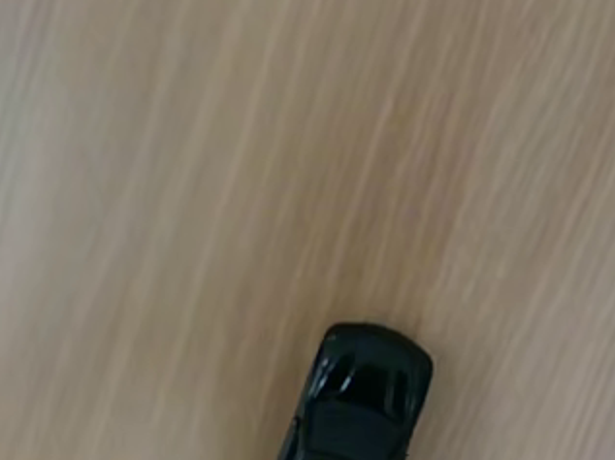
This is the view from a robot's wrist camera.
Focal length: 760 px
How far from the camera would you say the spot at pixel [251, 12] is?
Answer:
Approx. 188 millimeters
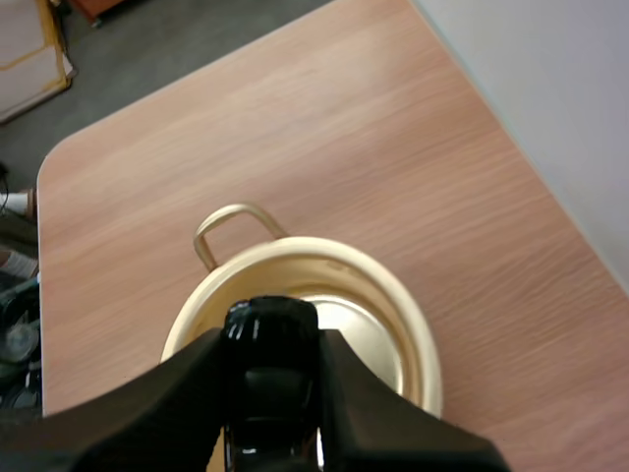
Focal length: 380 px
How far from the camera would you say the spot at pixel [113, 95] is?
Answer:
Approx. 1489 millimeters
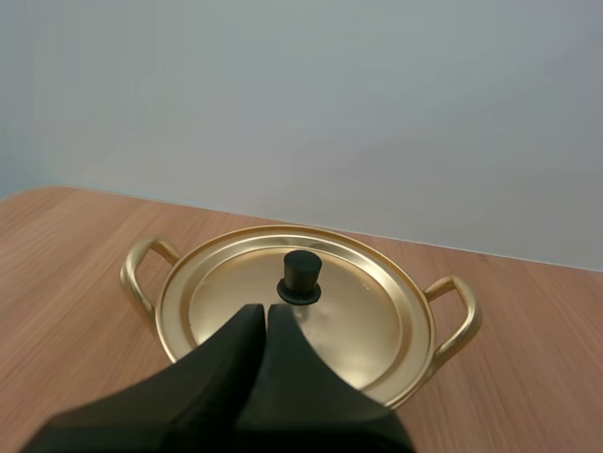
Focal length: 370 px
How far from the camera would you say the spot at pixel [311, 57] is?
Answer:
Approx. 351 millimeters
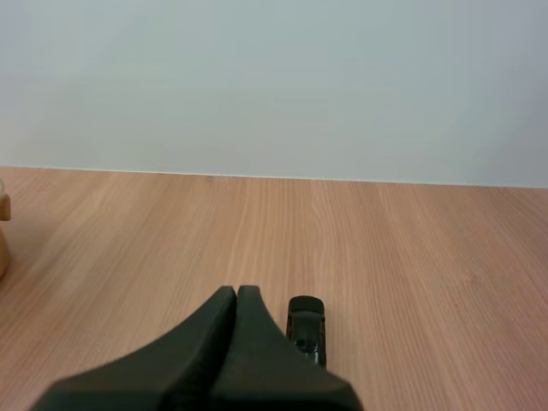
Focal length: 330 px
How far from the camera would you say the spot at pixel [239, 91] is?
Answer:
Approx. 375 millimeters
